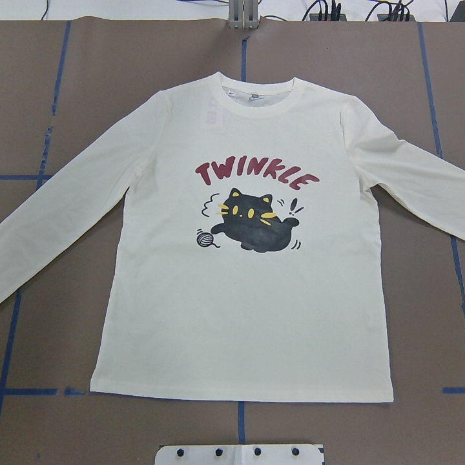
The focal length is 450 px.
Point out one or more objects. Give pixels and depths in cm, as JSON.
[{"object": "aluminium frame post", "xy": [243, 14], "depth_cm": 99.0}]
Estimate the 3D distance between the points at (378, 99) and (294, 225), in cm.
35.2
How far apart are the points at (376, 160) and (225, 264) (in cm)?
36.7
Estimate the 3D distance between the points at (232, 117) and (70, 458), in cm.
68.4
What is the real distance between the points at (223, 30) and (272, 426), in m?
0.834
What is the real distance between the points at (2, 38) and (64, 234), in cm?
51.9
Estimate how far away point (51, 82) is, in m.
0.975
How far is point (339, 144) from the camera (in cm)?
92.8
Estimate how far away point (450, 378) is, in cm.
76.6
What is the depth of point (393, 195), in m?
0.877
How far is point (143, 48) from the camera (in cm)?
101.9
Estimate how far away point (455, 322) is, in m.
0.799
